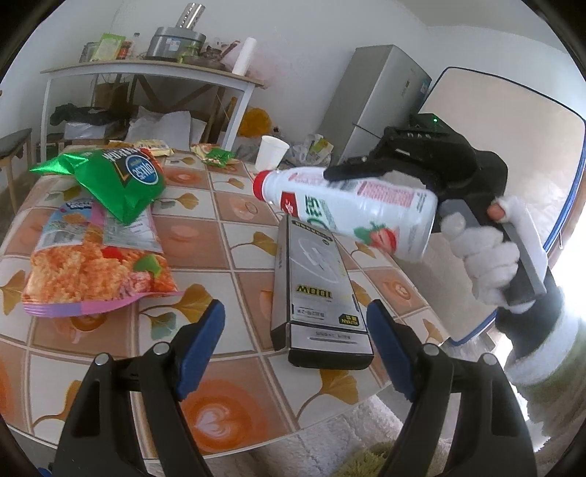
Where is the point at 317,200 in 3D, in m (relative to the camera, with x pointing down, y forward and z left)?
(-0.041, 0.197, -0.021)

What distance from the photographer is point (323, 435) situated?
0.574 feet

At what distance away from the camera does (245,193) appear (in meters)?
0.410

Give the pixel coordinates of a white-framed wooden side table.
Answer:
(147, 72)

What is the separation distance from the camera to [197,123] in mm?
1241

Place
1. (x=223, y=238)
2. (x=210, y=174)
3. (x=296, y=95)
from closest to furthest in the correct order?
1. (x=223, y=238)
2. (x=210, y=174)
3. (x=296, y=95)

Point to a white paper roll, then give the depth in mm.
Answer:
(244,55), 617 mm

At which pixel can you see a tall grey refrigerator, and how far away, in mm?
(370,99), 1480 mm

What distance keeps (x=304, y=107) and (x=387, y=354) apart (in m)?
2.364

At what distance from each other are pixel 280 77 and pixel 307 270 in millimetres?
2193

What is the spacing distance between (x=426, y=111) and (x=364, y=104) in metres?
0.582

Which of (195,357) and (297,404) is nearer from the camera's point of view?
(195,357)

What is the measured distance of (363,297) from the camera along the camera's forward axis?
0.286 meters

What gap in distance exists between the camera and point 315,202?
200 millimetres

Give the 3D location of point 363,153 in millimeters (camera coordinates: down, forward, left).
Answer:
(-829, 1809, -616)

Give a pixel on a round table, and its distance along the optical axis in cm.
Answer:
(234, 235), 28.8 cm

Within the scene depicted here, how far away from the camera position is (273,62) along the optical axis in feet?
2.468

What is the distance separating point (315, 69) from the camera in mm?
1702

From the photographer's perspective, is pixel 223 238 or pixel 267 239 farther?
pixel 267 239

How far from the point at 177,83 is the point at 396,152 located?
1.993 metres

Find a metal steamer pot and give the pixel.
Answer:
(178, 42)

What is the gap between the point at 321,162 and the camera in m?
1.816
